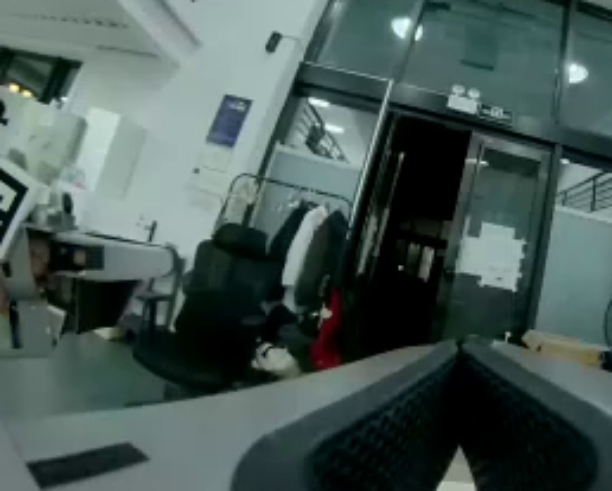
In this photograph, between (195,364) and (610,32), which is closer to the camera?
(195,364)

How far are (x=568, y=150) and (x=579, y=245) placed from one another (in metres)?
0.90

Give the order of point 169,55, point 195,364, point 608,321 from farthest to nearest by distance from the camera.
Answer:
point 169,55 > point 608,321 > point 195,364

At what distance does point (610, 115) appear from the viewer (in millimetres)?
2450

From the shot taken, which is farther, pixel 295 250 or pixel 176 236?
pixel 176 236

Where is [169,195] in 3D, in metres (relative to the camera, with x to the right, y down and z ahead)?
(-1.190, -0.392, 3.286)

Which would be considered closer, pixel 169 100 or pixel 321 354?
pixel 321 354

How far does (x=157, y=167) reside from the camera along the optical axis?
10.977 feet

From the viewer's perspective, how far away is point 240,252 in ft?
7.73

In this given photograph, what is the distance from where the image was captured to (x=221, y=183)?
3145 mm

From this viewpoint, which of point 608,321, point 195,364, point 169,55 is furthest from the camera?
point 169,55

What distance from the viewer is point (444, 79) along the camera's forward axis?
293.9cm

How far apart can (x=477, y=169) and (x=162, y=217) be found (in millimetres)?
2761

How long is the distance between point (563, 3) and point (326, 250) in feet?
11.77

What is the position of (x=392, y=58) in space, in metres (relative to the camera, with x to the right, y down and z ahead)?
(0.729, -1.793, 3.101)

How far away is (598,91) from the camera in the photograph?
8.152 feet

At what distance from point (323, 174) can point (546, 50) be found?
2.58 meters

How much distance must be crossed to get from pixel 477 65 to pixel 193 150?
275.0cm

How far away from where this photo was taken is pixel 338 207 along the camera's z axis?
286.3 centimetres

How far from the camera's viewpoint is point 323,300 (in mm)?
2737

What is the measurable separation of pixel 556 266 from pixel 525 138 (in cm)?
120.5

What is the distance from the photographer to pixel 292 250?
261.4 cm

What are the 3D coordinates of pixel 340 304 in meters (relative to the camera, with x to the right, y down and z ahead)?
(0.238, 0.433, 2.718)
